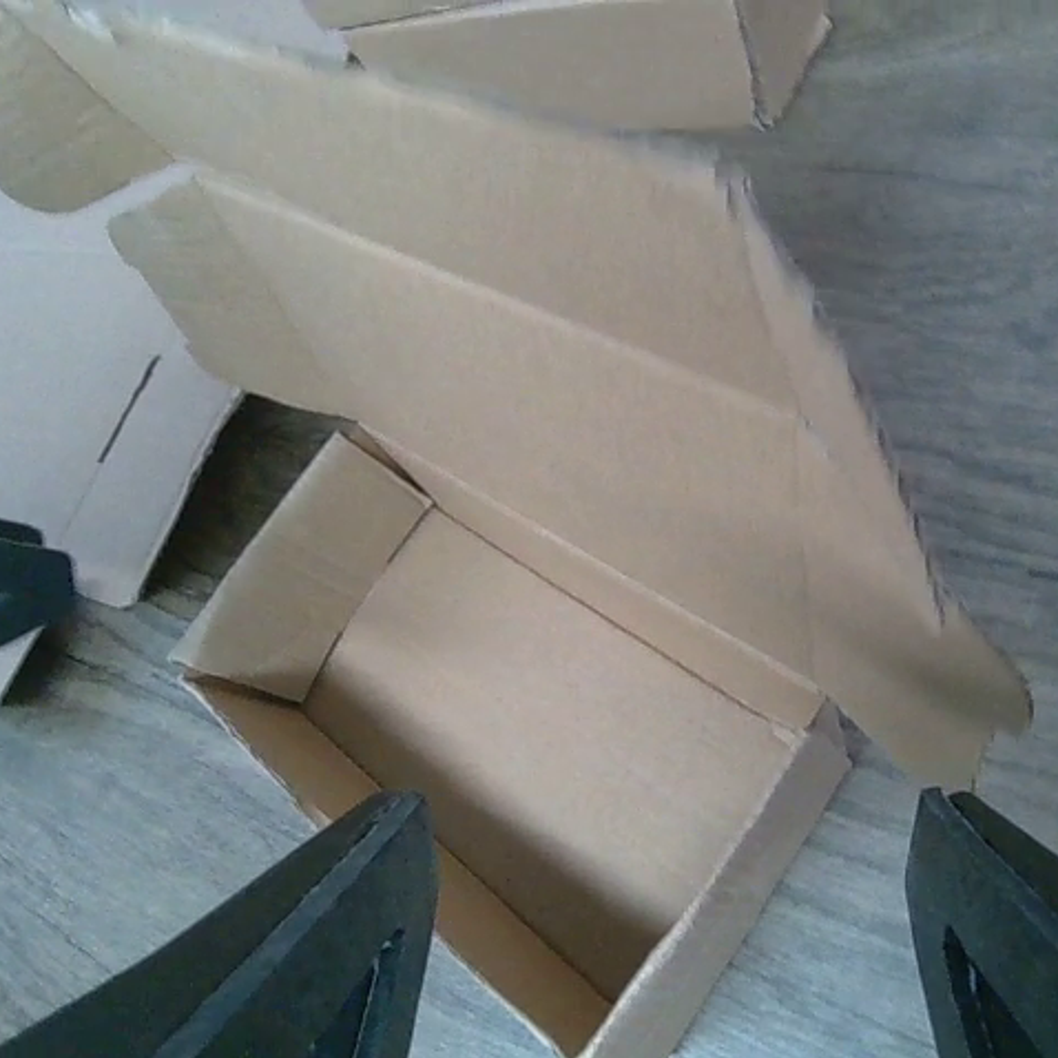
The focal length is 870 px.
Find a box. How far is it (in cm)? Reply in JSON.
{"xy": [581, 596], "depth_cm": 27.9}
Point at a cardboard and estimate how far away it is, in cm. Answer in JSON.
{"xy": [89, 419], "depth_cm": 42.0}
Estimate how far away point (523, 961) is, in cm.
22.5
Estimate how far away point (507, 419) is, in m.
0.187
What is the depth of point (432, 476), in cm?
27.6
